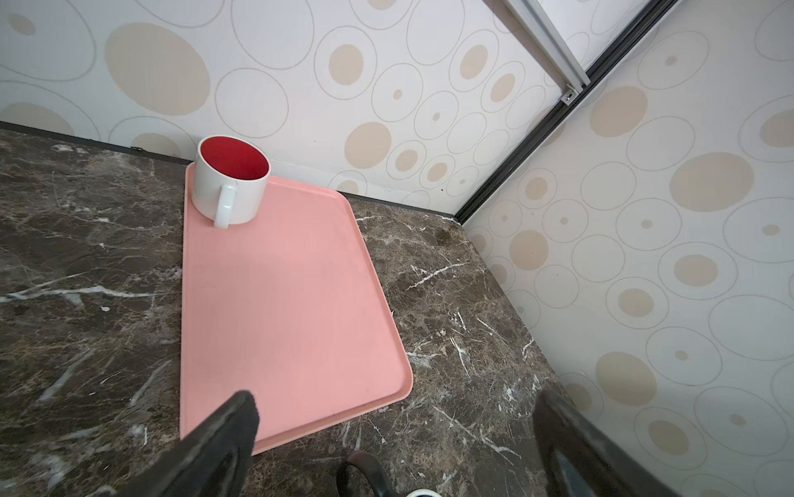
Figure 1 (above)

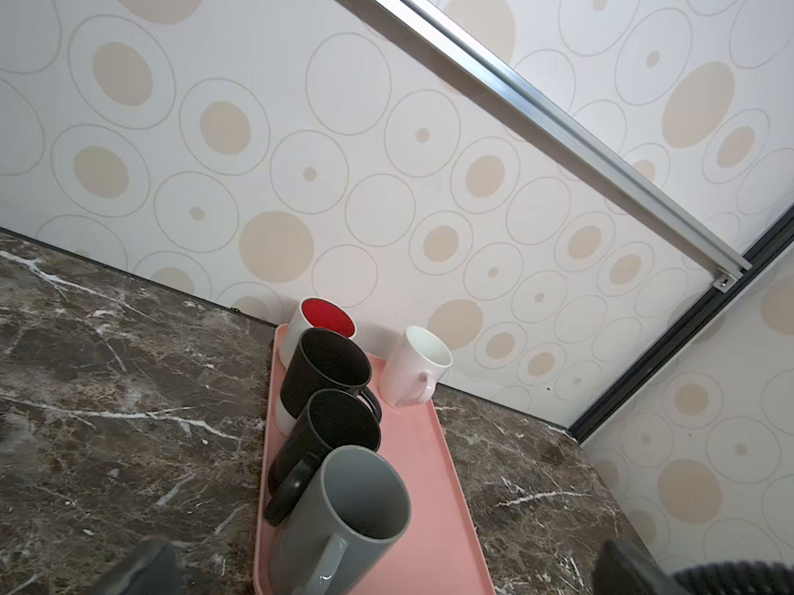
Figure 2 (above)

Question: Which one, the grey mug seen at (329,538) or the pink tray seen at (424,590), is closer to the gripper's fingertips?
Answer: the grey mug

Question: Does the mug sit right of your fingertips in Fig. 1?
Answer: no

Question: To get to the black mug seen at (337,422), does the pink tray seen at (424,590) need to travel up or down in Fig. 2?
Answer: up

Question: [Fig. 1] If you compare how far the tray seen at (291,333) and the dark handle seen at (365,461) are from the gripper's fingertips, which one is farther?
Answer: the tray

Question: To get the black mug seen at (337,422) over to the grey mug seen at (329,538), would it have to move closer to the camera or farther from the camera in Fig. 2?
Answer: closer

